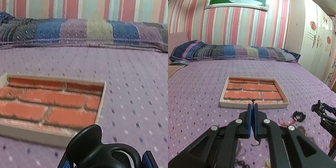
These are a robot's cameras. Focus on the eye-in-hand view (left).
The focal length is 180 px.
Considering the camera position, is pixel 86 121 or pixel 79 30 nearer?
pixel 86 121

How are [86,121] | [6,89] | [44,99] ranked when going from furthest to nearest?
[6,89], [44,99], [86,121]

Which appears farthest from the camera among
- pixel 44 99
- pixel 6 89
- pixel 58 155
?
pixel 6 89

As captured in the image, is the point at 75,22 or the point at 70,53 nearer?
the point at 70,53

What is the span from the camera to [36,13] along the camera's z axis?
165.2 centimetres

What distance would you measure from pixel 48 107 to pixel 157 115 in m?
0.270

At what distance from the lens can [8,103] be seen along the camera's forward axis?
445 mm

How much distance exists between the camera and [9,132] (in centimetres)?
31.9

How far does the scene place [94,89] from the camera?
1.655ft

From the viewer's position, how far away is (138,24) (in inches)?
47.83

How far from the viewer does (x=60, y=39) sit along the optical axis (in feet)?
3.507

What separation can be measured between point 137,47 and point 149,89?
584 mm

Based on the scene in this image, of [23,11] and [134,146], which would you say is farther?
[23,11]

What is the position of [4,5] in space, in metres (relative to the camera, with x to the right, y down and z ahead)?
(-0.854, -0.858, 1.630)

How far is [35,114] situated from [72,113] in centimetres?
8.9

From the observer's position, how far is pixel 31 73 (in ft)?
2.096

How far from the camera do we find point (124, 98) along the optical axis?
0.481 metres

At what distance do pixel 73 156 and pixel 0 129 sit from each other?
0.909ft

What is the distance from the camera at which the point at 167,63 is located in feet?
2.664

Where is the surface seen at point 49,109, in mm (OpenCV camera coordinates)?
(-83, 60, 420)

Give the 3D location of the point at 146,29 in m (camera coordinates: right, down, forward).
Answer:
(0.405, -0.376, 1.100)

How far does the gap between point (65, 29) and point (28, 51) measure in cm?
27.0

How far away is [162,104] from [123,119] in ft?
0.462
